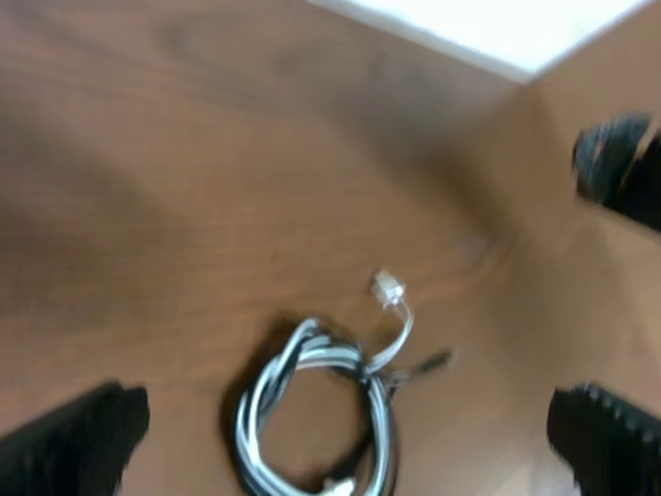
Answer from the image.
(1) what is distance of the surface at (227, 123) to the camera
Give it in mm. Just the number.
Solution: 338
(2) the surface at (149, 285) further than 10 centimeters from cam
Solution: yes
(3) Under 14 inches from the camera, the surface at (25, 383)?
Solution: yes
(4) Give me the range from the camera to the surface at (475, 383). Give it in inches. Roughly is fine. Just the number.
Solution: 17
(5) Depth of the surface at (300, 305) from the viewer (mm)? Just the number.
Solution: 321
